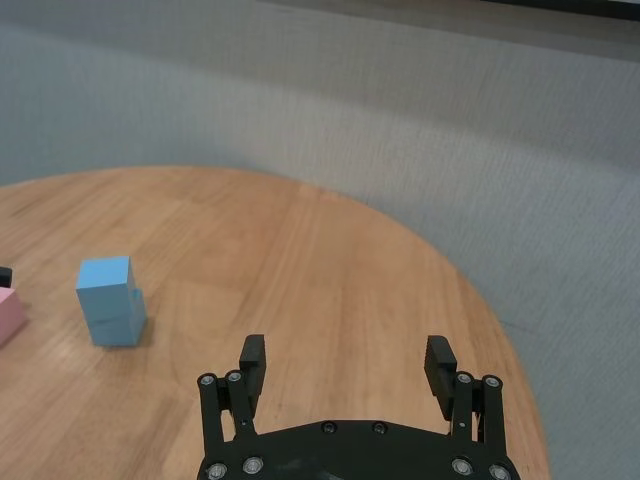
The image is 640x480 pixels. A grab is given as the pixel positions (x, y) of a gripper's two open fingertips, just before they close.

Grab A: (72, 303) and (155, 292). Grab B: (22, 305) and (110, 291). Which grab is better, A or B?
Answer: A

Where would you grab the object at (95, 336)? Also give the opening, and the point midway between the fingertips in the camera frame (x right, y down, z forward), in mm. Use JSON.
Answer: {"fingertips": [[71, 308], [155, 300]], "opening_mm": 55, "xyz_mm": [-146, 44, 280]}

